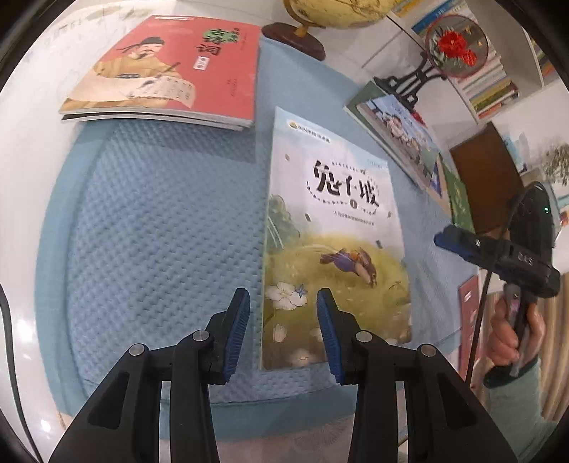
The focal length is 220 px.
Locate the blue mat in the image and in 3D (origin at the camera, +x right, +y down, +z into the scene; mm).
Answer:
[159, 221], at (-79, -7, 124)

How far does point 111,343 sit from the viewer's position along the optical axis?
8.7 centimetres

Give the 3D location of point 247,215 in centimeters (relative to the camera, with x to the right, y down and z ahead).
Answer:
(-2.6, -1.1, 15.5)

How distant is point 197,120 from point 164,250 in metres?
0.101

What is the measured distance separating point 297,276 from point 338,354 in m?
0.091

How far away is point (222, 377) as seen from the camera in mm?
62

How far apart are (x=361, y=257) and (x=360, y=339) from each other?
132 millimetres

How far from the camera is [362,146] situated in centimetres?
25.9

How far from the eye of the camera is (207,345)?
0.069 meters

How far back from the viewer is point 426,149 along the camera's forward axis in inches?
14.07

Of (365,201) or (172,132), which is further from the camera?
(365,201)

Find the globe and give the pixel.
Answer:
(328, 13)

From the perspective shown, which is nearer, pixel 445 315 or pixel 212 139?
pixel 212 139

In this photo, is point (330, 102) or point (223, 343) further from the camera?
point (330, 102)

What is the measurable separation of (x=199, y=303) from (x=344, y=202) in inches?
6.09

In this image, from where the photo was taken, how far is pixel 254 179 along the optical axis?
166 mm

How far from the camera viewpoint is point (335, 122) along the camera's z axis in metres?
0.246

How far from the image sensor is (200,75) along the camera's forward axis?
0.473 ft

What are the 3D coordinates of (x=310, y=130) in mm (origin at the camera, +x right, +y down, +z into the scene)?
(27, -107, 216)

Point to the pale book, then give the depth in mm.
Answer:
(334, 232), 188 mm
